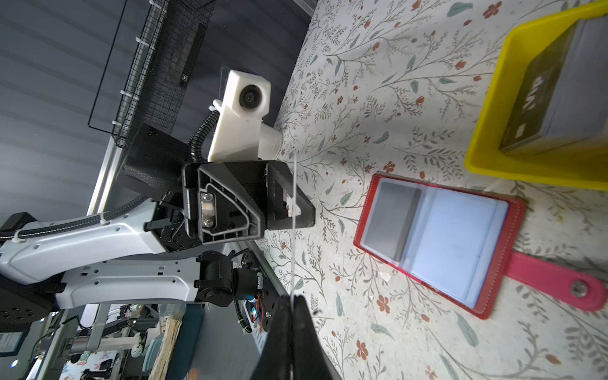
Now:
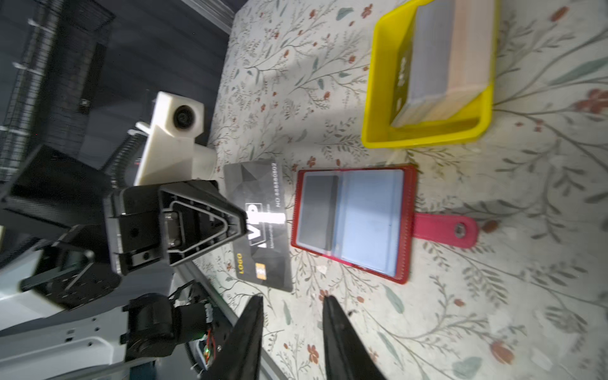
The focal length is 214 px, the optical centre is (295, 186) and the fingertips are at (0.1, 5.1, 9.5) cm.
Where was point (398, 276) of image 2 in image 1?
[478, 310]
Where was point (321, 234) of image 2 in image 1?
[391, 243]
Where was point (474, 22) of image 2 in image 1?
out of view
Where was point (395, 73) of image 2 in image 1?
[519, 93]
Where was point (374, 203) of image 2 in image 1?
[463, 228]
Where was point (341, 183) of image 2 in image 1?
[423, 198]
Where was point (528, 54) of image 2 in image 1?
out of view
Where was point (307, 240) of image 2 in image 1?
[372, 244]
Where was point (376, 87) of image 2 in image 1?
[493, 105]
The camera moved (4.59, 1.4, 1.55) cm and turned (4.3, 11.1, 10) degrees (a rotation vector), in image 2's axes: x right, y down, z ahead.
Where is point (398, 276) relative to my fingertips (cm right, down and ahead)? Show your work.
Match in image 1: (478, 310)
Lens distortion: small
With the camera's turn undone = (478, 310) rotated by (-4.3, -11.1, -10) degrees = (438, 286)
Parallax in x = 438 - 398 = 40 px
Pixels from centre = 438 - 295 = 143 px
Depth = (focal length * move right - pixels from centre * move ahead) / parallax = (214 * 4.59 - 143 * 1.55) / 40 = (982.26 - 221.65) / 40 = 760.61 / 40 = 19.0 cm
Right of the camera ≈ 9.3 cm
Down from the camera ≈ 7.5 cm
From the fingertips = (right, down, depth) - fingertips = (9.3, 7.5, 19.0) - (0.1, 5.1, 9.5) = (9.2, 2.4, 9.5) cm
Would closing now pinch that exact spot? no
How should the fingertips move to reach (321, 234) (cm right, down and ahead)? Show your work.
Match in image 1: (391, 243)
Lens distortion: small
With the camera's turn undone = (391, 243) rotated by (-4.3, -11.1, -10) degrees = (355, 243)
Parallax in x = 355 - 321 = 34 px
Pixels from centre = 355 - 295 = 60 px
Depth = (focal length * move right - pixels from centre * move ahead) / parallax = (214 * 4.59 - 60 * 1.55) / 34 = (982.26 - 93) / 34 = 889.26 / 34 = 26.2 cm
Right of the camera ≈ 3.2 cm
Down from the camera ≈ 5.4 cm
From the fingertips = (right, down, depth) - fingertips = (3.2, 5.4, 26.2) - (0.1, 5.1, 9.5) = (3.1, 0.3, 16.7) cm
Would closing now pinch that exact spot? no
